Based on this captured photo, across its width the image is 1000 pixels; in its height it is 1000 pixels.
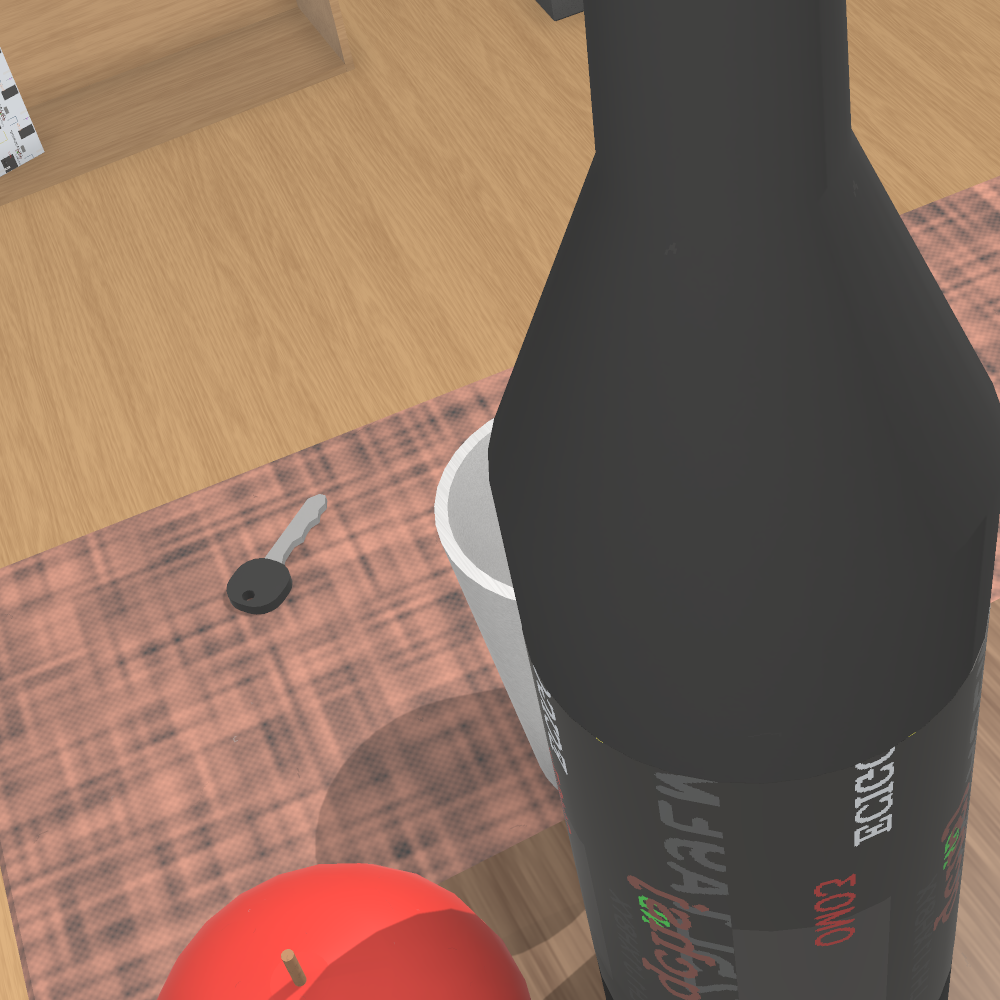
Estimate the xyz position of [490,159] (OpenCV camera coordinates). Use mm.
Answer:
(-11, -379, 1816)

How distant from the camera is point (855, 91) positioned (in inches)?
70.84

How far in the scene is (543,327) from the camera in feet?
0.73

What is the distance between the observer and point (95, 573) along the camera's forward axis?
1.651 ft

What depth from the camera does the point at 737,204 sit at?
7.58 inches

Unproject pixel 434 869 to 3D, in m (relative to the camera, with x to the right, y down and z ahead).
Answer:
(-0.017, 0.094, 0.414)

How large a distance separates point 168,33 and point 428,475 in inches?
66.09

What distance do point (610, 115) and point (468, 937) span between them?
7.58 inches

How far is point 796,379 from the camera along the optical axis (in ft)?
0.67

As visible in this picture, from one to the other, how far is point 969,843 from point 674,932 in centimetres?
13.9

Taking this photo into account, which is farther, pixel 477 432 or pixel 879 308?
pixel 477 432

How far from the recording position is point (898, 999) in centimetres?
30.8

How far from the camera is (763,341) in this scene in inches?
7.89

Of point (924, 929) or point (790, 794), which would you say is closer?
point (790, 794)

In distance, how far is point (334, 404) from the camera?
1.58m

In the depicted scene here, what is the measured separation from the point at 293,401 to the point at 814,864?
136.2 centimetres

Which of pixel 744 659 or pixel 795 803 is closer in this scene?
pixel 744 659
